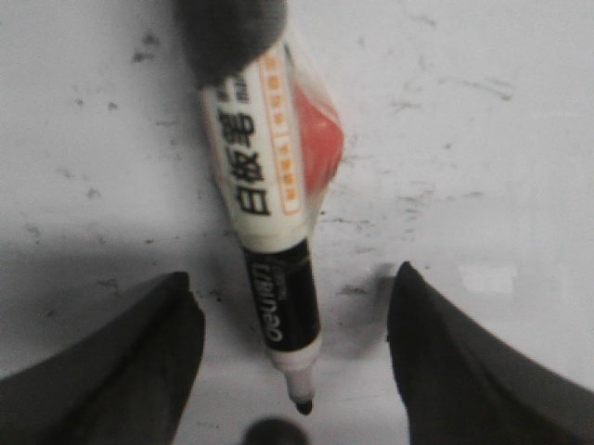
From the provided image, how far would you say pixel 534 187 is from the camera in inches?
4.41

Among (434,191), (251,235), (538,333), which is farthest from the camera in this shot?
(538,333)

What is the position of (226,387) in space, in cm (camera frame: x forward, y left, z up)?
(14.6, 2.3, -6.0)

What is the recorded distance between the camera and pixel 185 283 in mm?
112

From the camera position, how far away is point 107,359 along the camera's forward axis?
0.251 ft

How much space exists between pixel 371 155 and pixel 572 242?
6.0 centimetres

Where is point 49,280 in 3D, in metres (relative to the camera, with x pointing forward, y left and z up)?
(0.125, 0.068, -0.021)

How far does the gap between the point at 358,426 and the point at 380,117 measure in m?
0.109

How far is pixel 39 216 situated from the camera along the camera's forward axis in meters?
0.115

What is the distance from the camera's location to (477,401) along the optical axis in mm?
75

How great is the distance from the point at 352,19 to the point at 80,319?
10.9 cm

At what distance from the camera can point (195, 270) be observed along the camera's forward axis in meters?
0.124

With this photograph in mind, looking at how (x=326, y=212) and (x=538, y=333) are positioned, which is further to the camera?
(x=538, y=333)

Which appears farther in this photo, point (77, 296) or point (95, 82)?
point (77, 296)

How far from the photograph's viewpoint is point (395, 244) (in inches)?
4.72

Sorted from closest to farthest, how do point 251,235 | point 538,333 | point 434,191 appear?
point 251,235, point 434,191, point 538,333

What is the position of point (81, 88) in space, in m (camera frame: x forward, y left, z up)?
(0.100, 0.047, 0.025)

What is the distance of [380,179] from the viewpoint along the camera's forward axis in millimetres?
111

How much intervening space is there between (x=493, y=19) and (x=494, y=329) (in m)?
0.087

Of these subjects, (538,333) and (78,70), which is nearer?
(78,70)

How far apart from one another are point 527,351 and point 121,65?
0.137 metres

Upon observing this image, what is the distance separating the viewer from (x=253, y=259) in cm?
9.5

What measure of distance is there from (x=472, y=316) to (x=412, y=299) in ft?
0.121
